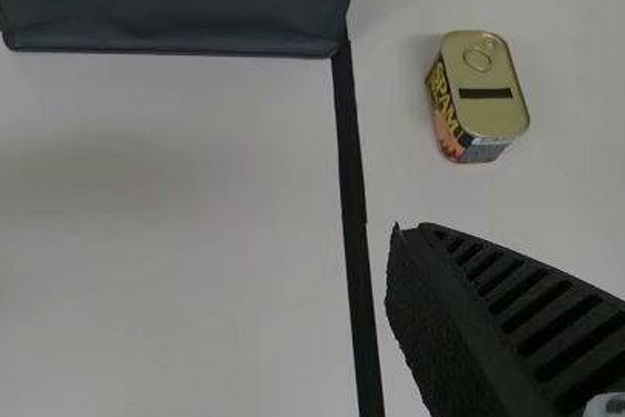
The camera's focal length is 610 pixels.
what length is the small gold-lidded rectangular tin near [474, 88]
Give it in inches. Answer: 4.2 inches.
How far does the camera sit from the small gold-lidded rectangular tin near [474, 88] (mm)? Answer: 466 millimetres.
